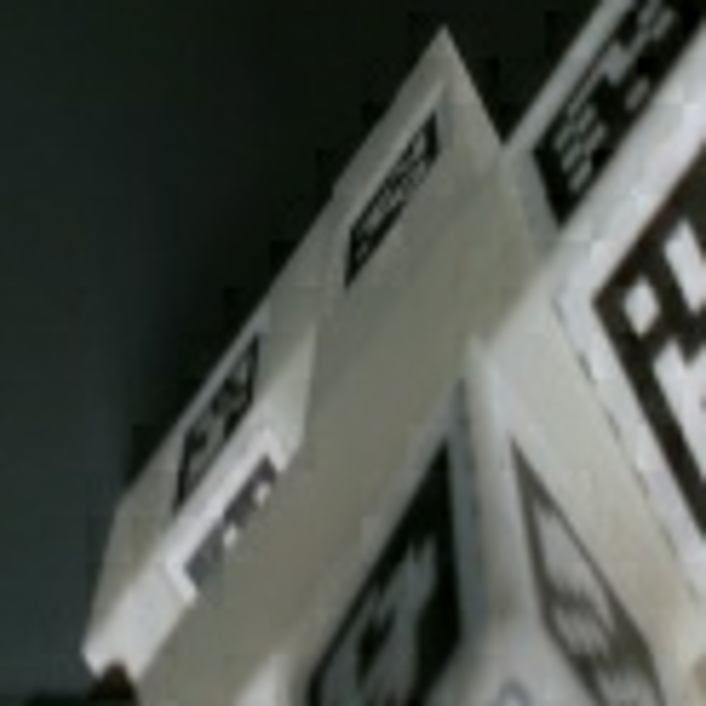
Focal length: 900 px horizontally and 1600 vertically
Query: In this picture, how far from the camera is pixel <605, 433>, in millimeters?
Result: Depth: 82mm.
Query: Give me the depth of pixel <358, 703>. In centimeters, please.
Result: Somewhere near 6.8cm.
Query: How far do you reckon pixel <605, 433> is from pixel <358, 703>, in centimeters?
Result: ~2.9cm
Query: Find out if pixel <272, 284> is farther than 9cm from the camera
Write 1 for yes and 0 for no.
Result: 1
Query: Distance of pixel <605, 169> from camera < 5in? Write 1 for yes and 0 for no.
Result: 1
